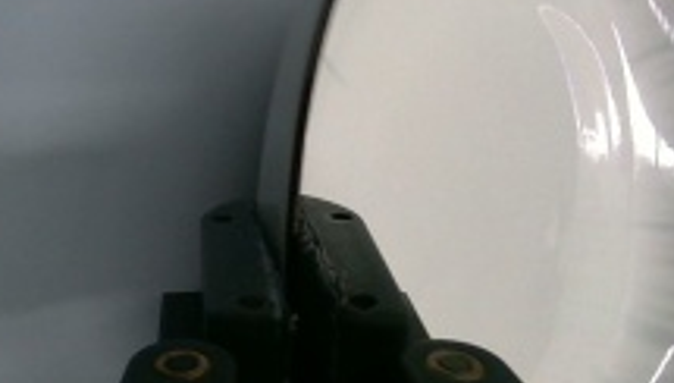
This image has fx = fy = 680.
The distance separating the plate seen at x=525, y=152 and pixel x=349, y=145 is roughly 6 centimetres.
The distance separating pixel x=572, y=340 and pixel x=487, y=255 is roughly 4 centimetres.
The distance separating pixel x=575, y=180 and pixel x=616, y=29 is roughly 4 centimetres.
